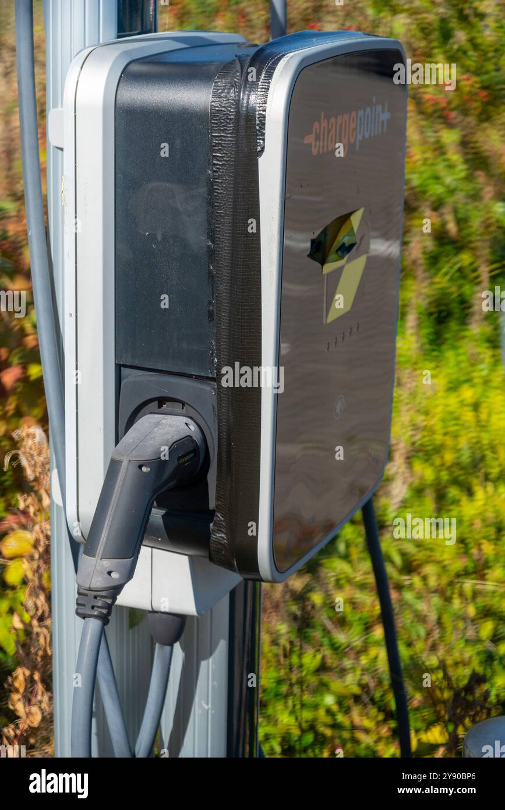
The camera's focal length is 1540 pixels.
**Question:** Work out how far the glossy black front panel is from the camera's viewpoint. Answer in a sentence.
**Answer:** The camera is separated from the glossy black front panel by 1.39 metres.

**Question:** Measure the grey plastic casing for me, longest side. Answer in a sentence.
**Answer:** In the real world, the longest dimension of the grey plastic casing is about 0.47 metres.

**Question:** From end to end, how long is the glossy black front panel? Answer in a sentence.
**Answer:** The object referred to as the glossy black front panel is roughly 0.45 metres long.

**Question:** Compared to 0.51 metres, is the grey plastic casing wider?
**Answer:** no

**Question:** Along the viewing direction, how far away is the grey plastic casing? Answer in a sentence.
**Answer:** The camera is separated from the grey plastic casing by 1.27 metres.

